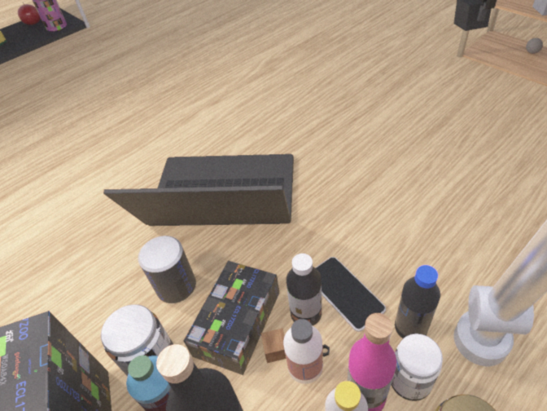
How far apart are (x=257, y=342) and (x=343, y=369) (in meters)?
0.146

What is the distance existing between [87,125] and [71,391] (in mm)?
799

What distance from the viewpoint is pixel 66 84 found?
1.334 m

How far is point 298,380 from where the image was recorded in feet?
2.207

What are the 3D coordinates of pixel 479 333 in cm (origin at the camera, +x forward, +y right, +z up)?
(63.9, 30.9, -19.2)

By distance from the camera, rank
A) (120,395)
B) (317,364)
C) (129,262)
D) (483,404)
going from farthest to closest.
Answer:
(129,262) → (120,395) → (317,364) → (483,404)

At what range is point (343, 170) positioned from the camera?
0.983 metres

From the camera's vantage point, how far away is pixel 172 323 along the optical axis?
0.770 meters

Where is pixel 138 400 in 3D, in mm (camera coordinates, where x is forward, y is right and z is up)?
(601, -181, -264)

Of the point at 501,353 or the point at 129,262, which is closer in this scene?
the point at 501,353

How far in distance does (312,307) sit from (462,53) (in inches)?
37.27

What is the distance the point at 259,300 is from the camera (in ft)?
2.338

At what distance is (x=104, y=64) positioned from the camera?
1.396m

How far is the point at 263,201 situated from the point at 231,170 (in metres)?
0.258

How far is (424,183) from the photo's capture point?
93.3 centimetres

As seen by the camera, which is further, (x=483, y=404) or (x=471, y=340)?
(x=471, y=340)

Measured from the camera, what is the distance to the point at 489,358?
25.23 inches
